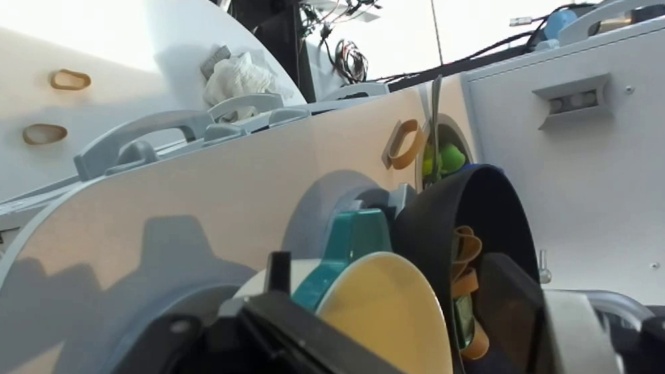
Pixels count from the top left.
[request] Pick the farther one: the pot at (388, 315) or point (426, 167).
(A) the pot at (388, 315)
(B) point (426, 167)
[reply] (B)
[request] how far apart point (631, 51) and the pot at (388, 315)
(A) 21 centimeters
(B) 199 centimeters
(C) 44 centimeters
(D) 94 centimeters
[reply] (C)
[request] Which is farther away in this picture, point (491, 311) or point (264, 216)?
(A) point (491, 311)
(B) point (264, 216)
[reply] (B)
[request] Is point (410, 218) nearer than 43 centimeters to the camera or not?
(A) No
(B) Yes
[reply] (B)
